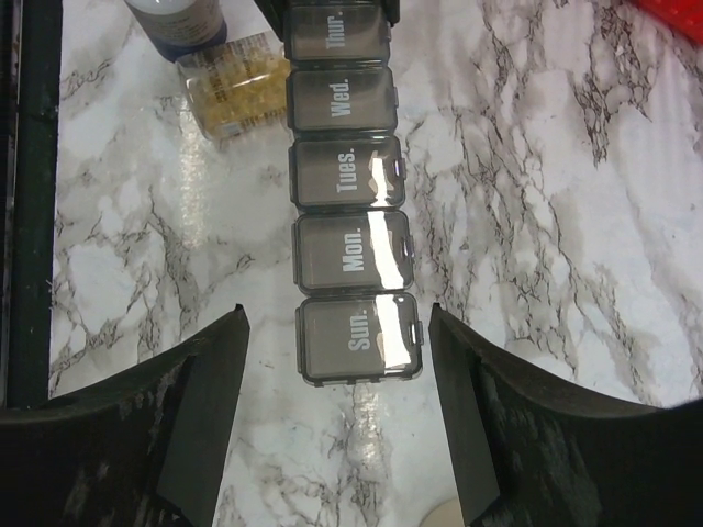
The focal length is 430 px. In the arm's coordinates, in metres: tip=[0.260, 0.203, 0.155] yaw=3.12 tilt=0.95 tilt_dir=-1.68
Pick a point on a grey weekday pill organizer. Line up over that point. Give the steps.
Grey weekday pill organizer: pixel (359, 339)
Going straight down, the gripper lands at: (336, 322)
Error right in the picture ≈ 0.007 m
Error up in the picture ≈ -0.006 m
Picture right, in the arm's axes = (cos(yaw), sin(yaw)) = (cos(3.12), sin(3.12)) = (-1.000, 0.022)
Picture up, in the arm's axes = (-sin(yaw), cos(yaw)) = (-0.022, -1.000)
Move = error right × picture right + error up × picture up = 0.007 × (-1.000, 0.022) + (-0.006) × (-0.022, -1.000) = (-0.007, 0.006) m
Target = tip + move = (0.260, 0.203) + (-0.007, 0.006) = (0.253, 0.209) m
Distance to move = √((-0.007)² + 0.006²) = 0.009 m
Lined up before moving (within 0.02 m)? 0.009 < 0.02, so yes
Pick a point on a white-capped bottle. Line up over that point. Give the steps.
White-capped bottle: pixel (181, 27)
Going straight down, the gripper lands at: (336, 322)
Error right in the picture ≈ -0.082 m
Error up in the picture ≈ 0.164 m
Picture right, in the arm's axes = (cos(yaw), sin(yaw)) = (cos(3.12), sin(3.12)) = (-1.000, 0.022)
Picture up, in the arm's axes = (-sin(yaw), cos(yaw)) = (-0.022, -1.000)
Move = error right × picture right + error up × picture up = -0.082 × (-1.000, 0.022) + 0.164 × (-0.022, -1.000) = (0.078, -0.166) m
Target = tip + move = (0.260, 0.203) + (0.078, -0.166) = (0.338, 0.037) m
Distance to move = √(0.078² + (-0.166)²) = 0.183 m
Lined up before moving (within 0.02 m)? 0.183 ≥ 0.02, so no
